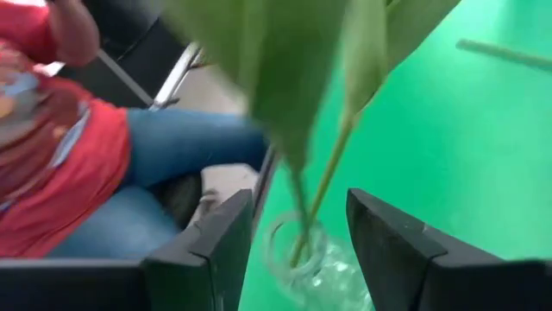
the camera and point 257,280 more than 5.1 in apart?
Yes.

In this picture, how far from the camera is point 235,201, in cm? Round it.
Roughly 9 cm.

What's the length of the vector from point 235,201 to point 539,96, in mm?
Roughly 299 mm.

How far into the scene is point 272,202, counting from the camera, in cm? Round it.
Roughly 30 cm.

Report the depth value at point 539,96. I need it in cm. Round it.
Roughly 25 cm.

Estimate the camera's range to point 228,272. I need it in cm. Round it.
Roughly 7 cm.

